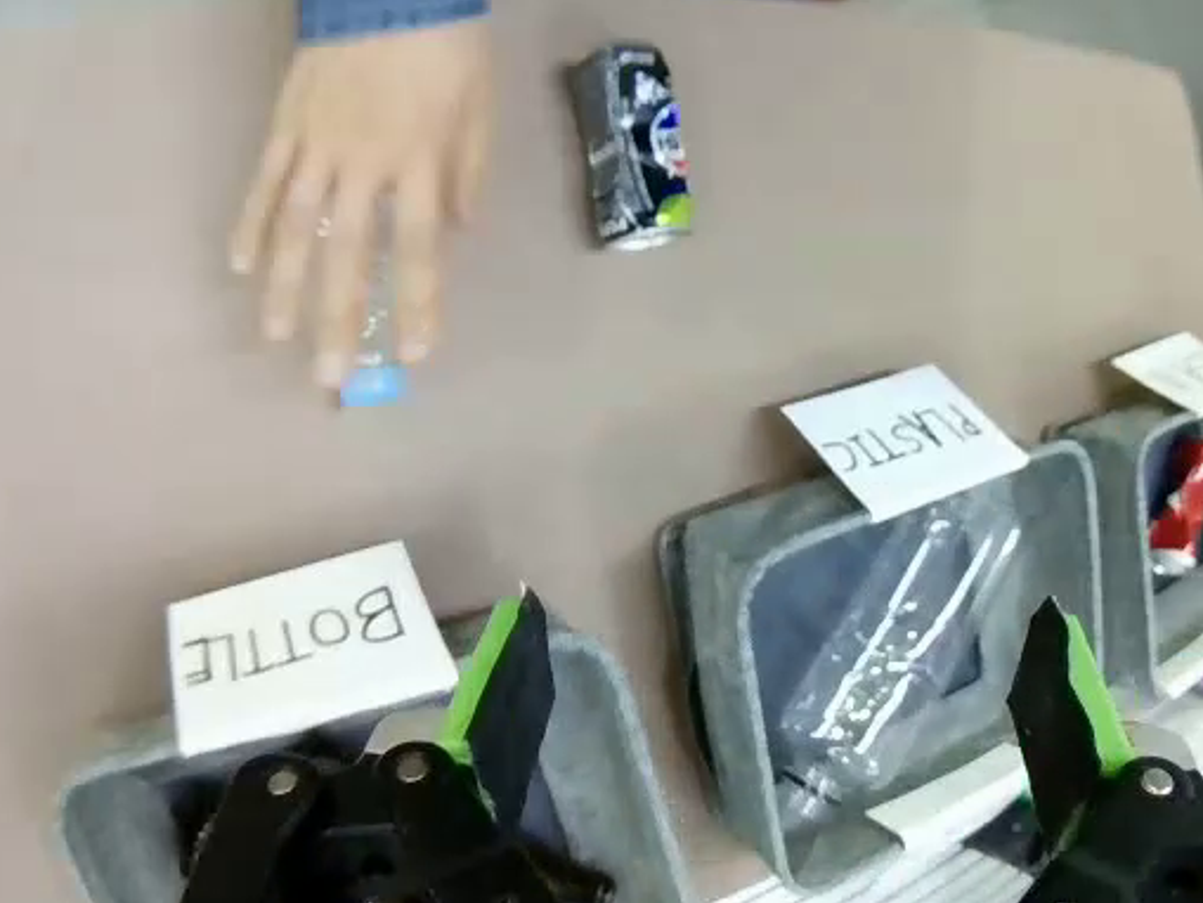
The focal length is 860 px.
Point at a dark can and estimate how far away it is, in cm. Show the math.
Location: (627, 109)
Edge pixels: (586, 153), (682, 137)
Apparent span = sqrt((682 - 586)**2 + (153 - 137)**2) = 97 px
Actual span ~ 5.5 cm
Distance = focal length * actual span / apparent span = 860 * 5.5 / 97 = 48.8 cm
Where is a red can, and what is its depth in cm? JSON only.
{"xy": [1199, 464], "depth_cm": 71.5}
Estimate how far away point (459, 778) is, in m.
0.096
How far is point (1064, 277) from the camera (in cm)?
68.4
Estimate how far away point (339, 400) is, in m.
0.413
